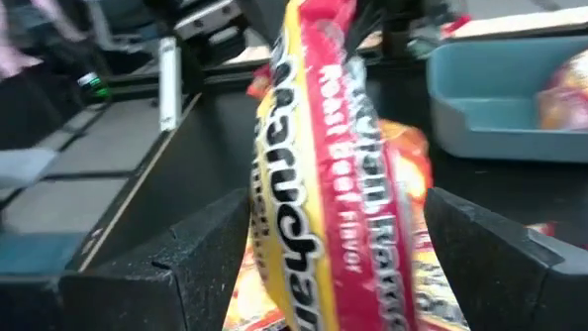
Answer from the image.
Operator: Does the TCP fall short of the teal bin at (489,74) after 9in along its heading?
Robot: yep
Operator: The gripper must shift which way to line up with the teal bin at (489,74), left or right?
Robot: I'm going with right.
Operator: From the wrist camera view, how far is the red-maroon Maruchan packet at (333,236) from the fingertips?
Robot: roughly 2.3cm
